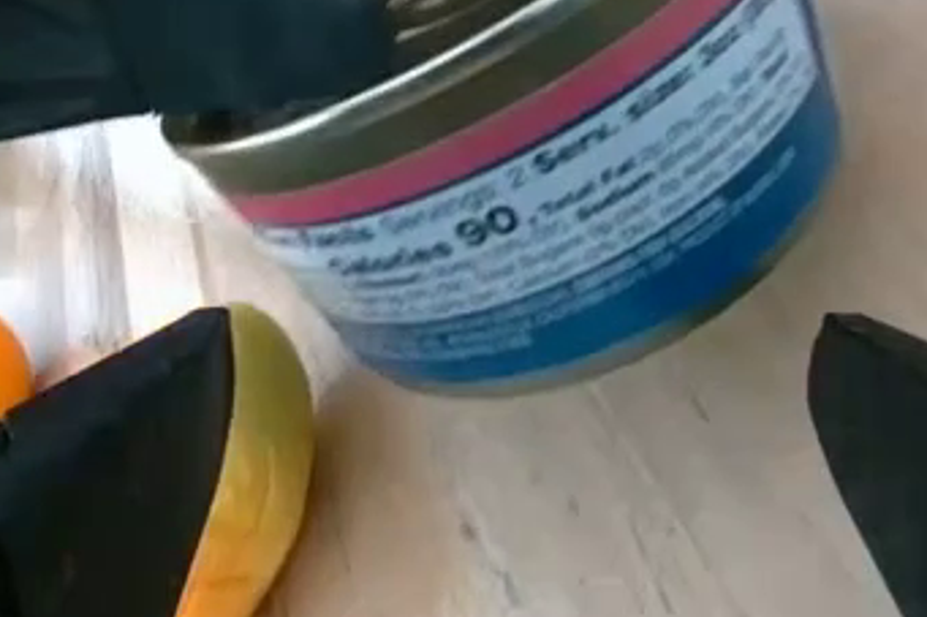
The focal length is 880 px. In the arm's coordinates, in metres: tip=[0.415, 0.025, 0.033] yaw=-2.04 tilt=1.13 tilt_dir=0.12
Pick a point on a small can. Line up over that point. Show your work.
Small can: pixel (520, 213)
Spot straight below the gripper: (519, 349)
Offset right in the picture ~ 0.012 m
Offset up in the picture ~ 0.009 m
Picture right, in the arm's axes = (cos(yaw), sin(yaw)) = (cos(-2.04), sin(-2.04)) = (-0.452, -0.892)
Picture up, in the arm's axes = (-sin(yaw), cos(yaw)) = (0.892, -0.452)
Move = offset right * picture right + offset up * picture up = 0.012 * (-0.452, -0.892) + 0.009 * (0.892, -0.452) = (0.003, -0.015) m
Target = tip + move = (0.415, 0.025) + (0.003, -0.015) = (0.418, 0.010) m
Distance to move = sqrt(0.003**2 + (-0.015)**2) = 0.015 m
Already lined up (within 0.02 m)? 0.015 < 0.02, so yes
